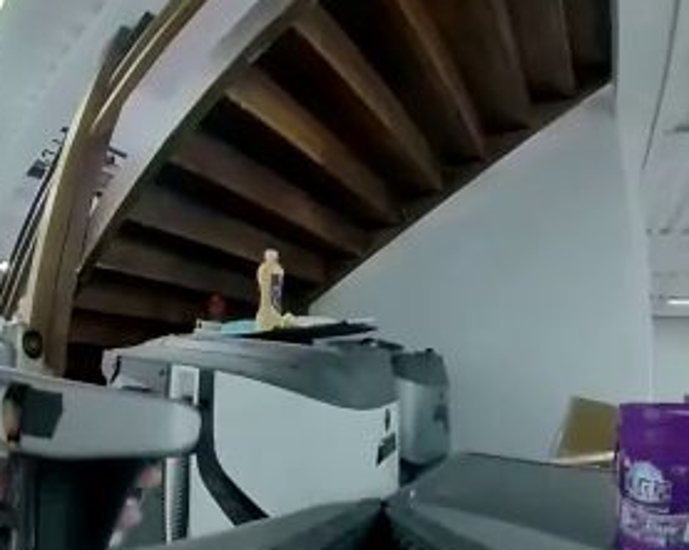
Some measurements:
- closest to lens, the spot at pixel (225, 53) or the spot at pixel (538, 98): spot at pixel (225, 53)
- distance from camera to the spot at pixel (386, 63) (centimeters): 128
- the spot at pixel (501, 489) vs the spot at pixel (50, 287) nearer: spot at pixel (501, 489)
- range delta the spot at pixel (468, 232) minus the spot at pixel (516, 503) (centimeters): 131
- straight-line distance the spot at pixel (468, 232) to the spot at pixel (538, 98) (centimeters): 80
